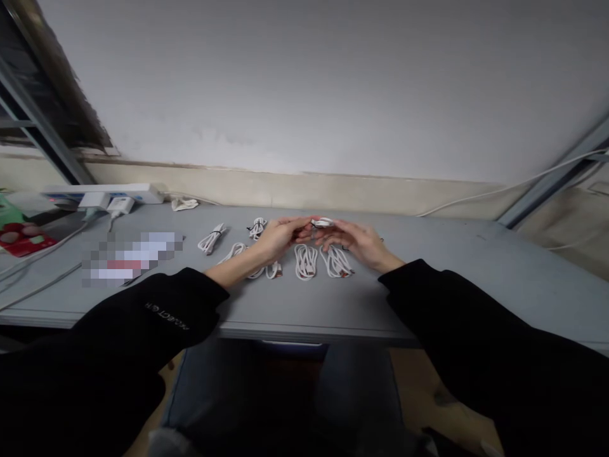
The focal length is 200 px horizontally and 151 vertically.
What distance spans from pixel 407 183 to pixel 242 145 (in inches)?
16.57

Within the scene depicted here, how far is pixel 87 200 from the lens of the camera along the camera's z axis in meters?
0.420

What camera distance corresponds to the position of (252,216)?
1.662 feet

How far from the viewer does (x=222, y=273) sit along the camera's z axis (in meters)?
0.245

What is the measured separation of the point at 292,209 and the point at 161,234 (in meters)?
0.317

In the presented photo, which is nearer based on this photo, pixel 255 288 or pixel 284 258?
pixel 255 288

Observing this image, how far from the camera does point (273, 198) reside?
537 mm

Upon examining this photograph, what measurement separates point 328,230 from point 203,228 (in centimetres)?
28.7

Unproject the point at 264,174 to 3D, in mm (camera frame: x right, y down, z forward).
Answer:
(-101, -181, 497)

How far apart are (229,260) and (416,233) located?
42.4 centimetres

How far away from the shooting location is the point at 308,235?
11.83 inches

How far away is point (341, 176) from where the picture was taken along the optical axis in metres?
0.506

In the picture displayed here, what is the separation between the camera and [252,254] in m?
0.261

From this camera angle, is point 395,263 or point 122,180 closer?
point 395,263

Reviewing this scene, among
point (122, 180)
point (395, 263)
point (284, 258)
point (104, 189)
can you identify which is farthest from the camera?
point (122, 180)

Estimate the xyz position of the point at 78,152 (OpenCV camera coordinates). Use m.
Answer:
(-0.549, -0.244, 0.449)

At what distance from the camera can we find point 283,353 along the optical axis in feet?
1.496

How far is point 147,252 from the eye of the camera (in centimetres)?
33.7

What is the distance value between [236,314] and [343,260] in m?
0.201

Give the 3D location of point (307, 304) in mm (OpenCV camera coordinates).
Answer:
(4, 138, 273)

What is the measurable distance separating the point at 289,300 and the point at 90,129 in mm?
636

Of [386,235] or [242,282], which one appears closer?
[242,282]

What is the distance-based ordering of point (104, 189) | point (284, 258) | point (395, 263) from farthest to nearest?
1. point (104, 189)
2. point (284, 258)
3. point (395, 263)
